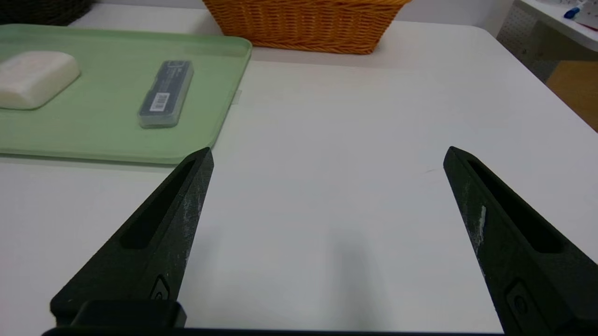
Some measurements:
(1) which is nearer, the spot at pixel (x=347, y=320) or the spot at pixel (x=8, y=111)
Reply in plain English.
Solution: The spot at pixel (x=347, y=320) sits closer.
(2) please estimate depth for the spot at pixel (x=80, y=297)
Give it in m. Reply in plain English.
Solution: Somewhere near 0.060m.
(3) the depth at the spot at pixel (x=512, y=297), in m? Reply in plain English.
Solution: 0.076m or so.
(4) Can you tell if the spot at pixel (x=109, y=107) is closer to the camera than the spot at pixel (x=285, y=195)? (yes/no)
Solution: no
